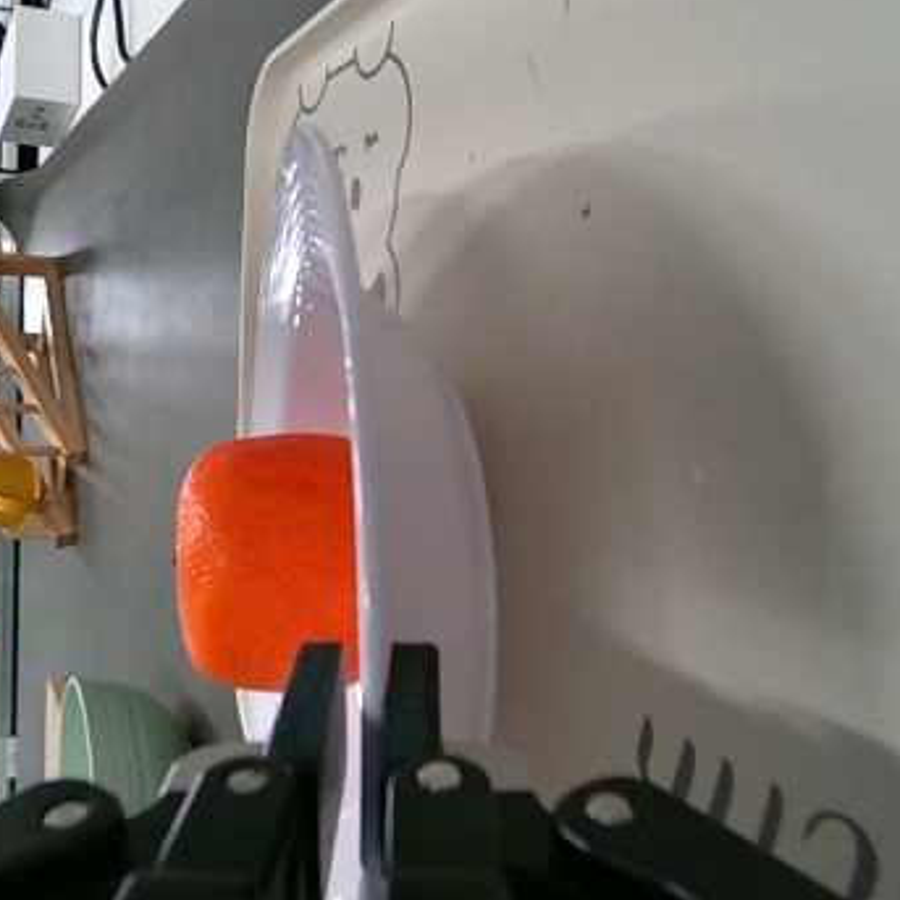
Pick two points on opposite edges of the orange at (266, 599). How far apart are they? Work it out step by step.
True span ≈ 5.8 cm
Endpoints: (266, 436), (266, 688)
Apparent span = 688 - 436 = 252 px
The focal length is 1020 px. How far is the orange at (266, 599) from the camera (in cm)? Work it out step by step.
Depth = focal length × true span / apparent span = 1020 × 5.8 / 252 = 23.5 cm
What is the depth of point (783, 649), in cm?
16.5
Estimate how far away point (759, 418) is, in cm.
17.1
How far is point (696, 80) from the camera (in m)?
0.186
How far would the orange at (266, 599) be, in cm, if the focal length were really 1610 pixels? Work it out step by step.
Depth = focal length × true span / apparent span = 1610 × 5.8 / 252 = 37.1 cm
